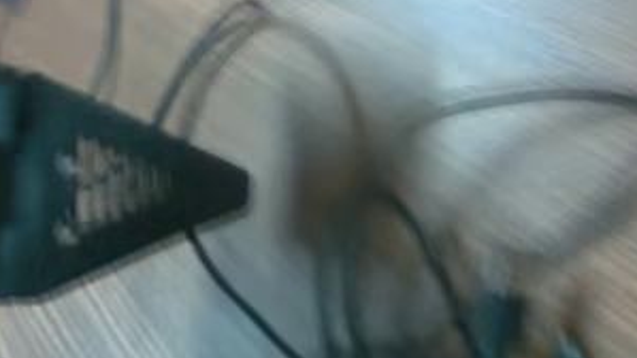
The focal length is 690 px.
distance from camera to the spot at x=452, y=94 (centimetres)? Around 23.6 centimetres.
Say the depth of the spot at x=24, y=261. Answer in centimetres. Around 18.9 centimetres.
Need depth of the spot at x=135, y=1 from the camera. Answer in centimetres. Around 36.0 centimetres.
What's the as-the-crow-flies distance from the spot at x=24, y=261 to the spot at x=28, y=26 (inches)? Around 11.2 inches.
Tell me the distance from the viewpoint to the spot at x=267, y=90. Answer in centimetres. Around 29.0 centimetres.
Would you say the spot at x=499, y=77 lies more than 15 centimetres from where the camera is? Yes.
